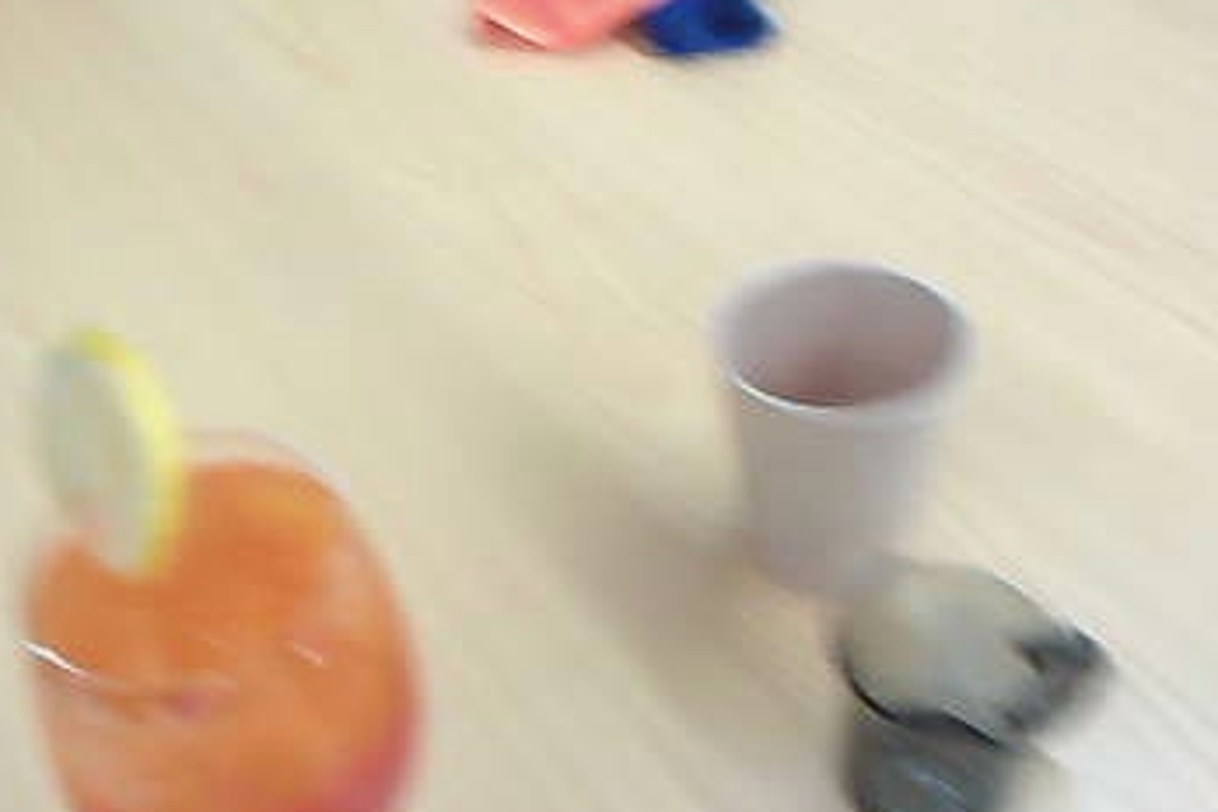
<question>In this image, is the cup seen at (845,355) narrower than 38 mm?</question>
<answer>No.</answer>
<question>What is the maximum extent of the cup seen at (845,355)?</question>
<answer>103 mm.</answer>
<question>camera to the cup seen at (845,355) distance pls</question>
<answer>517 mm.</answer>
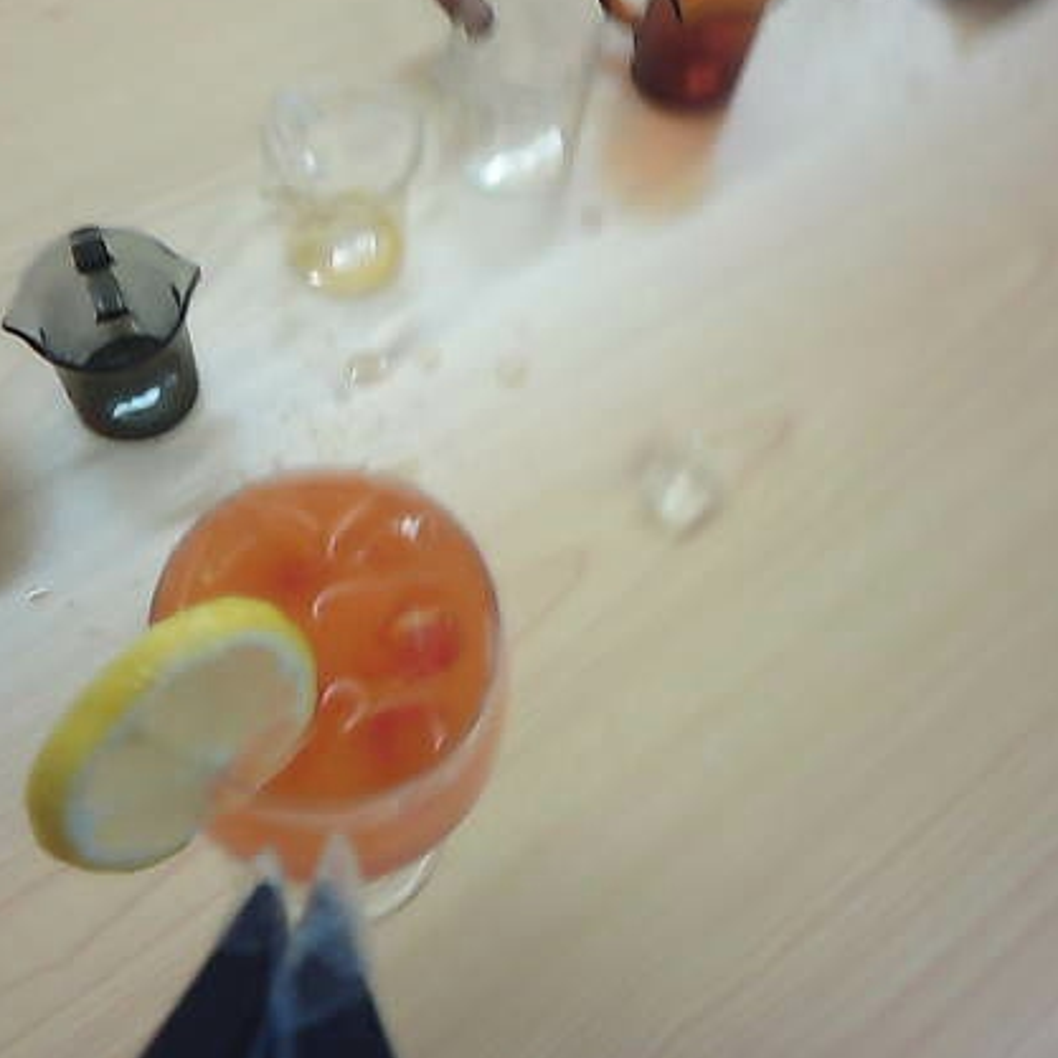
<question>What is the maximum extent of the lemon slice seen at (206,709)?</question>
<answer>53 mm.</answer>
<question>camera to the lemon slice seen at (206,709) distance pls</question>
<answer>189 mm.</answer>
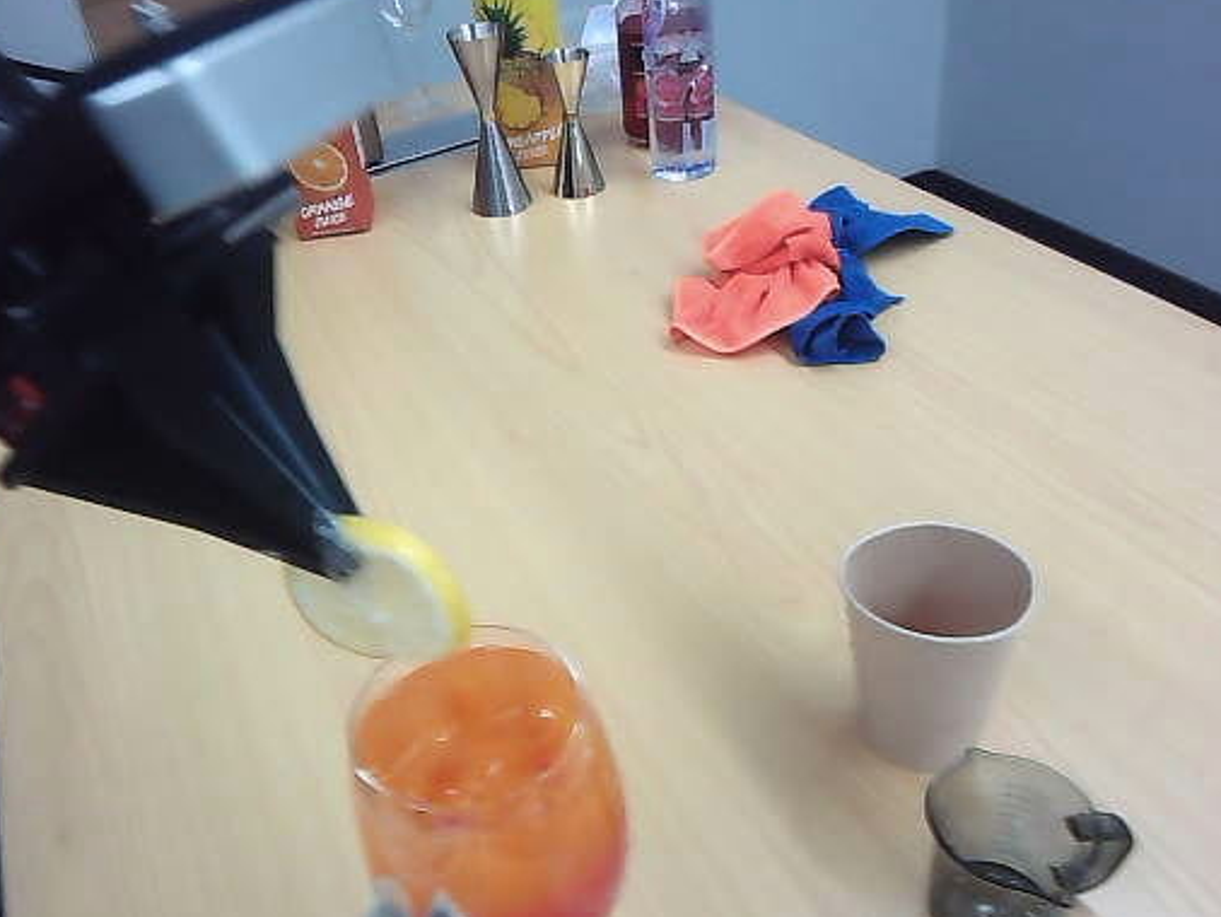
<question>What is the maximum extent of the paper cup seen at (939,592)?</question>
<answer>106 mm.</answer>
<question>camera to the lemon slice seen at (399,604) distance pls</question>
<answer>288 mm.</answer>
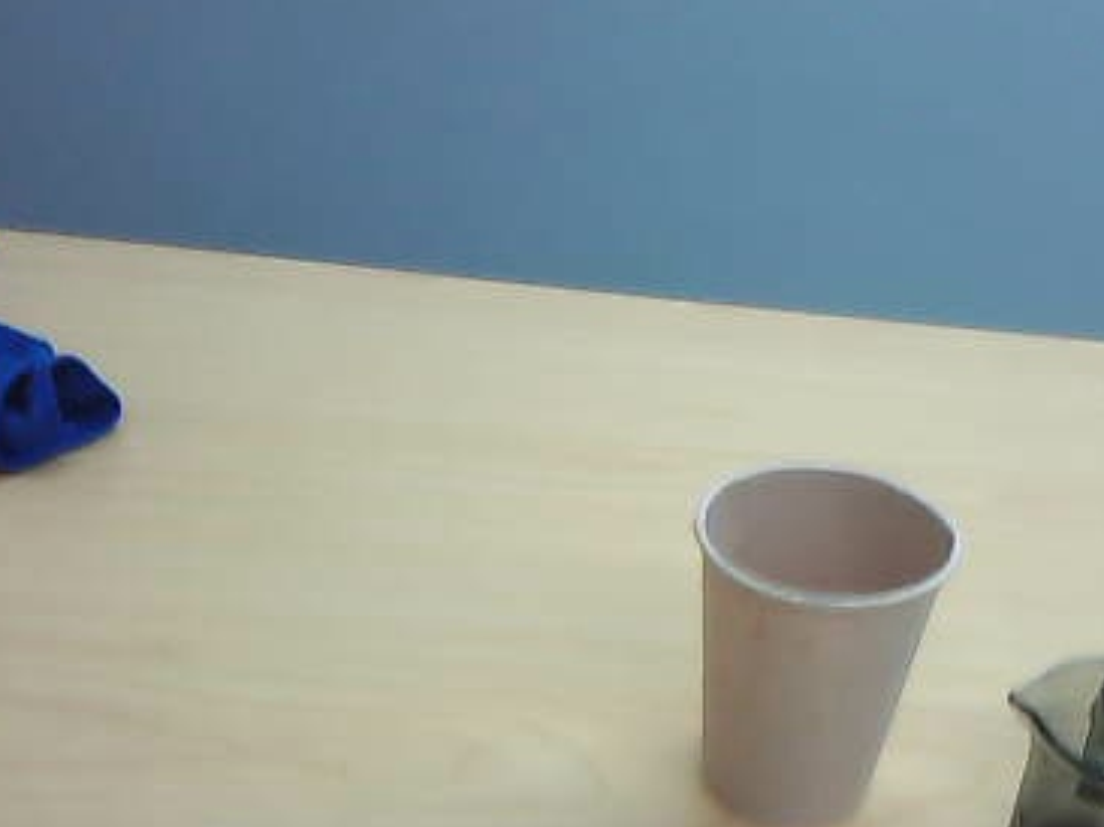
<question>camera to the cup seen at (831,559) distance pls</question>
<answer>417 mm.</answer>
